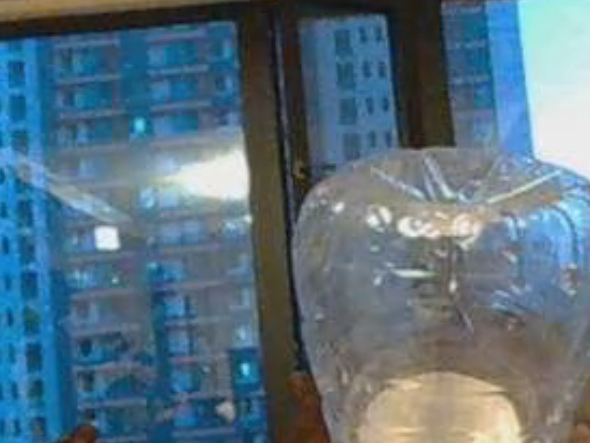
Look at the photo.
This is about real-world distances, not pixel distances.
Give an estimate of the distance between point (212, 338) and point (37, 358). The distance from point (212, 338) to point (37, 358) is 1.9 feet.
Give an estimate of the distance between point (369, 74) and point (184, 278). The distance from point (369, 74) to point (184, 278) is 3.1 feet.
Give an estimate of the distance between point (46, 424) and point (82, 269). The distance from point (46, 424) to point (82, 269) is 1.8 feet.
